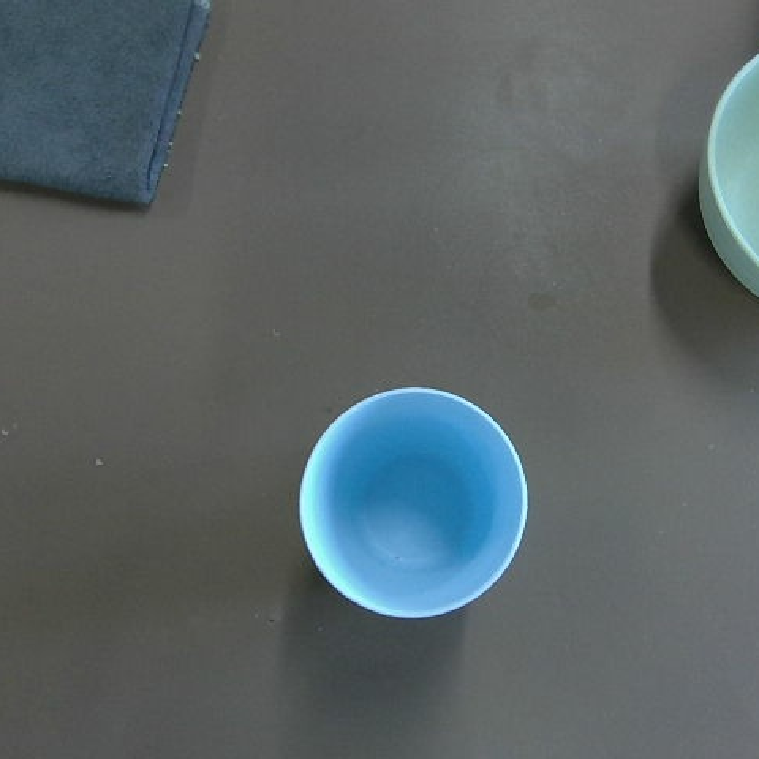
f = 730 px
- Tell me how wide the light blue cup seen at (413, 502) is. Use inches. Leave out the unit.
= 3.0
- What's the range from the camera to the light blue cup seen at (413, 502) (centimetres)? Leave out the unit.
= 32.8
